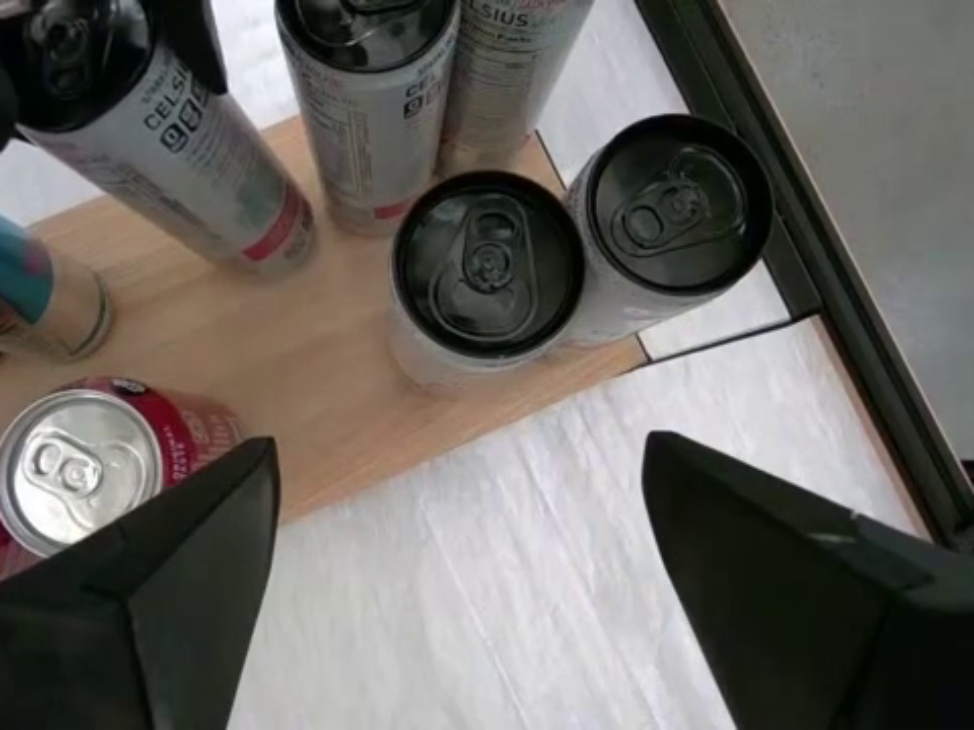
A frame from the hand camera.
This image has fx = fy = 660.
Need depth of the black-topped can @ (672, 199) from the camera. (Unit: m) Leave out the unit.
0.184

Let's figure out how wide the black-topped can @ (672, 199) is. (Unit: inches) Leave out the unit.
2.0

